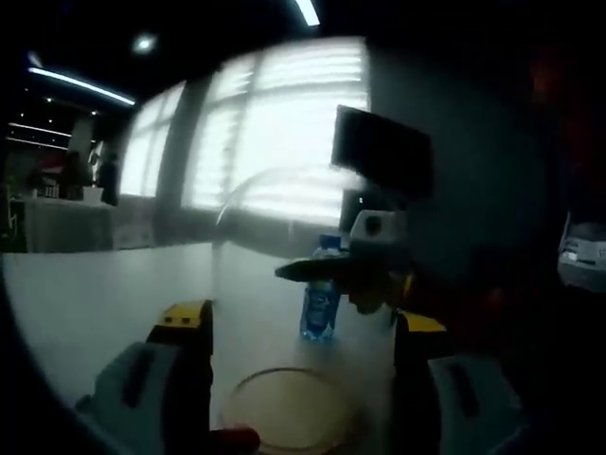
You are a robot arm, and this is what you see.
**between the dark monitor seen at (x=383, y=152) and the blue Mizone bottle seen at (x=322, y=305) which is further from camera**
The more distant is the dark monitor.

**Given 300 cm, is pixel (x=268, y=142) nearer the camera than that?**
yes

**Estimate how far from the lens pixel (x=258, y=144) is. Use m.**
Roughly 1.569 m from the viewpoint.

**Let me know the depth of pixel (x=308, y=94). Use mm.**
It's 1465 mm away.

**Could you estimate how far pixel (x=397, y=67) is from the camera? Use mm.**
Roughly 1197 mm.

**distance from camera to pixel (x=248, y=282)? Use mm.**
Approximately 614 mm.

